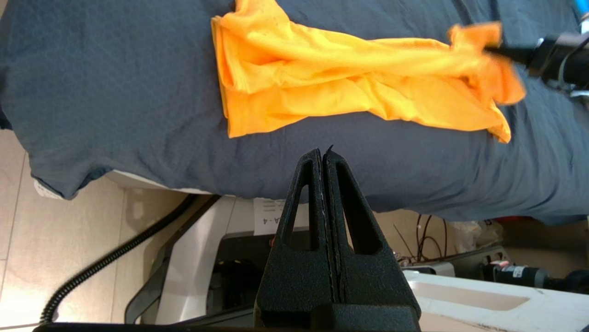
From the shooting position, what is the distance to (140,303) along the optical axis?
55.5cm

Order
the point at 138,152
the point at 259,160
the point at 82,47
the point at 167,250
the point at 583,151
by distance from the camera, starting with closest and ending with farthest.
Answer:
the point at 82,47
the point at 138,152
the point at 259,160
the point at 167,250
the point at 583,151

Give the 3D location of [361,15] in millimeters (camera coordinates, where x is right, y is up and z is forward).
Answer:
(100, 223, 435)

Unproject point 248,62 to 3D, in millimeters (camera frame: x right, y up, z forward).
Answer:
(-47, 113, 317)

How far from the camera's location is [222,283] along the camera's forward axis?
638 millimetres

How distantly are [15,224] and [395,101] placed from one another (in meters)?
0.805

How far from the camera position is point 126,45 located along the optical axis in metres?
0.273

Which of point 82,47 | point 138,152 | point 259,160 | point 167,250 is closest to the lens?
point 82,47

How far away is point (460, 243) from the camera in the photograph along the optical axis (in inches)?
53.28

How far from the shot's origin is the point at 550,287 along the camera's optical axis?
493mm

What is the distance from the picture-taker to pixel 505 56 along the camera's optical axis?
499mm

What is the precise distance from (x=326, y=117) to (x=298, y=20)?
12.4 cm

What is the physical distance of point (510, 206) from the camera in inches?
29.23

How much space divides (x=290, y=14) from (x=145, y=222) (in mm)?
643

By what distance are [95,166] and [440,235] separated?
4.479ft

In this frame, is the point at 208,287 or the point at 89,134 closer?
the point at 89,134

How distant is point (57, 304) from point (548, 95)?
4.261 feet

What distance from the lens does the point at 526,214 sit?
0.832m

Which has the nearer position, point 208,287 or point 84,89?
point 84,89

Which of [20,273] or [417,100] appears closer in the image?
[417,100]

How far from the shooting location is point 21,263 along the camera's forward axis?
0.645 meters

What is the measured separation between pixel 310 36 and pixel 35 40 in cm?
26.0

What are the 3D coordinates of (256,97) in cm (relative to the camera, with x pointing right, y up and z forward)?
(-4.1, 7.9, 32.9)
